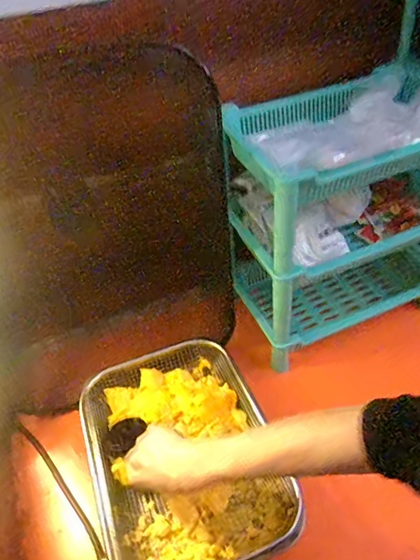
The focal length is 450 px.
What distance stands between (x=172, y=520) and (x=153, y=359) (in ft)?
0.687

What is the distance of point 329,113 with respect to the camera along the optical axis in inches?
22.98

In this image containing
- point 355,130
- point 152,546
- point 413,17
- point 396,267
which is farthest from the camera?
point 396,267

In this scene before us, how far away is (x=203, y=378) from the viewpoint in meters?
0.646

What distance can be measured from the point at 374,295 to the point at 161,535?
0.497m

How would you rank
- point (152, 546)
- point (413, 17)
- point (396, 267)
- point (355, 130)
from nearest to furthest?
point (152, 546) → point (355, 130) → point (413, 17) → point (396, 267)

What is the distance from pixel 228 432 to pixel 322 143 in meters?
0.389

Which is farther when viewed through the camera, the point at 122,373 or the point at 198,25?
the point at 122,373

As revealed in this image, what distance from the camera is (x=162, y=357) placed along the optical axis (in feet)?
2.132

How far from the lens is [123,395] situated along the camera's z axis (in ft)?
2.089

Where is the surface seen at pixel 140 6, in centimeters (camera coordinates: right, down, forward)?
(-7.8, -30.8, 50.9)

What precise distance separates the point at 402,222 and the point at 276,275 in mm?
250

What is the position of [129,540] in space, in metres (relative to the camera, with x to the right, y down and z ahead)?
(-0.090, 0.291, 0.502)

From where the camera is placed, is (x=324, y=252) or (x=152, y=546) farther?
(x=324, y=252)

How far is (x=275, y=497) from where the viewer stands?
0.528 metres

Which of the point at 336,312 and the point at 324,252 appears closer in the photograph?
the point at 324,252

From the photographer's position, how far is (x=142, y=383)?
0.644 metres

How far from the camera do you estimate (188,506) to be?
0.542 m

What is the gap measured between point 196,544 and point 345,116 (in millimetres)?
550

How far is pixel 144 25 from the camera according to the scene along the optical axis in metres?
0.518

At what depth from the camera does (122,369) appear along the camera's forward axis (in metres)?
0.638

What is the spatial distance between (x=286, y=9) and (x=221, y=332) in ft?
1.447

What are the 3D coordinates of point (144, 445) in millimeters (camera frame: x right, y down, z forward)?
(-72, 182, 495)
